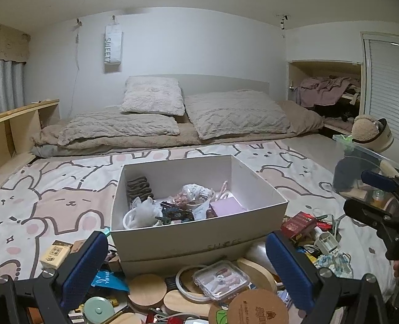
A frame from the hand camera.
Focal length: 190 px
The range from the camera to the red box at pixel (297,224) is 349 mm.
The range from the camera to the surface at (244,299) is 216 mm.
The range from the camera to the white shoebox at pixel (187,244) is 280 mm.
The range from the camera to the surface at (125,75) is 1190 mm.
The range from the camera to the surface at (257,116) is 1149 mm.
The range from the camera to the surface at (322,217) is 398 mm.
